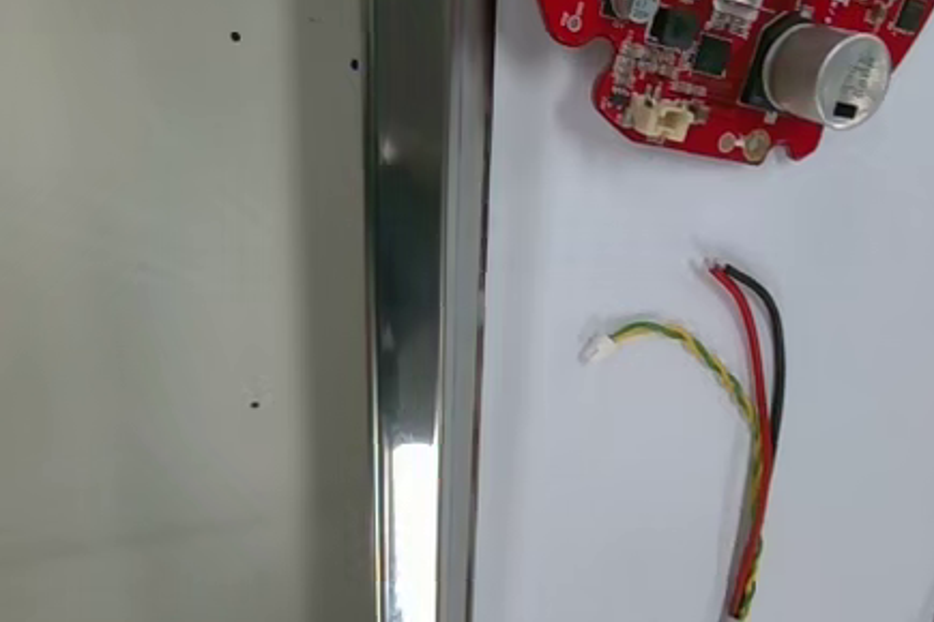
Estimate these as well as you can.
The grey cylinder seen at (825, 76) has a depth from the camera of 13.9 centimeters.
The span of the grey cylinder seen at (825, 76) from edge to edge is 2.1 centimeters.
